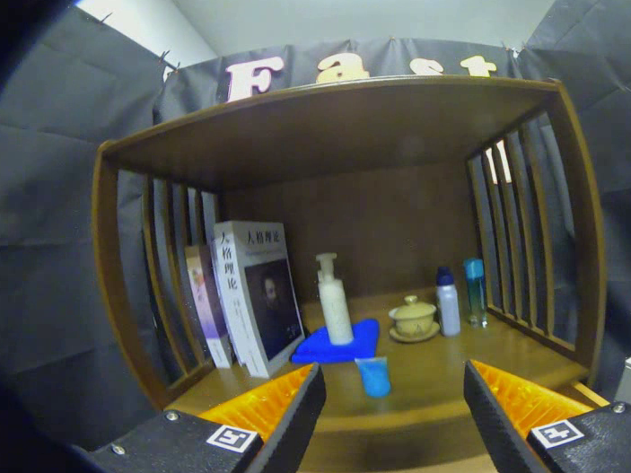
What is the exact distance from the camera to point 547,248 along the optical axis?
0.921 ft

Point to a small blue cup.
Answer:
(373, 376)

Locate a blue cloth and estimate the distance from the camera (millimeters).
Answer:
(319,347), 450 millimeters

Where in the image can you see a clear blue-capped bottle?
(475, 292)

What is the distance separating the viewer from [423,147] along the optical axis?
0.425 metres

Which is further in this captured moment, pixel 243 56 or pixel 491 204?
pixel 243 56

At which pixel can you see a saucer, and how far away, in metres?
[417,338], 0.425 metres

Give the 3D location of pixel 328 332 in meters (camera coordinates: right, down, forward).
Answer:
(0.017, 0.189, 0.483)

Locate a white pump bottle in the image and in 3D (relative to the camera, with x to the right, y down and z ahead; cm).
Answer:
(334,302), at (2.8, 12.5, 47.5)

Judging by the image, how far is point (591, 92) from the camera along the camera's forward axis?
565mm

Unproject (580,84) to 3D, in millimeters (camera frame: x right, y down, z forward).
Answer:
(936, -700, 616)

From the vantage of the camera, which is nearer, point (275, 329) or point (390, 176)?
point (275, 329)

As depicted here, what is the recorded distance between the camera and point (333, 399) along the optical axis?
0.311 metres

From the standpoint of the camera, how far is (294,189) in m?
0.596

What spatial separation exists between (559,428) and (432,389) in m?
0.286

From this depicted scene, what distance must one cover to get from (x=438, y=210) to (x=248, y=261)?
0.379 m

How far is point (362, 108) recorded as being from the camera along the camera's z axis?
271 millimetres

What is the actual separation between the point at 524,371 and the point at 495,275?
257 mm

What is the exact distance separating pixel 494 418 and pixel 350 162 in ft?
1.585

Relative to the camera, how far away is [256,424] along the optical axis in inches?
3.53

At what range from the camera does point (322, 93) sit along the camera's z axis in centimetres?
23.7

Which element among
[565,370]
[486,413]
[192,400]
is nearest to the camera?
[486,413]
